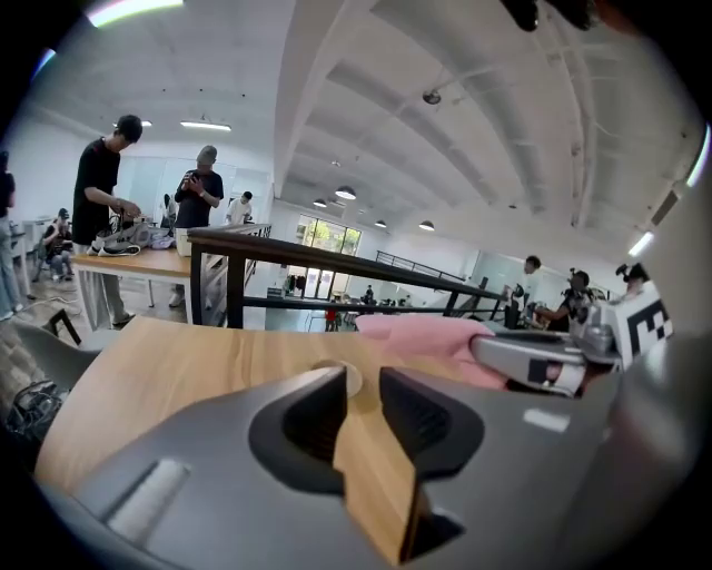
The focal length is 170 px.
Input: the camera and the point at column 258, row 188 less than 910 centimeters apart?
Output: yes
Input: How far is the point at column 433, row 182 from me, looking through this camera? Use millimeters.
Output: Close to 4957 millimeters.
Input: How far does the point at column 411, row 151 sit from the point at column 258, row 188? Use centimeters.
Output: About 456.0 centimeters, straight-line.
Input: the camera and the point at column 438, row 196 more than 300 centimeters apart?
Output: yes
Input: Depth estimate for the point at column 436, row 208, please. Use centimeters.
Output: The depth is 646.9 centimeters.
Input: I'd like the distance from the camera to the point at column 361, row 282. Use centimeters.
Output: It's about 850.2 centimeters away.
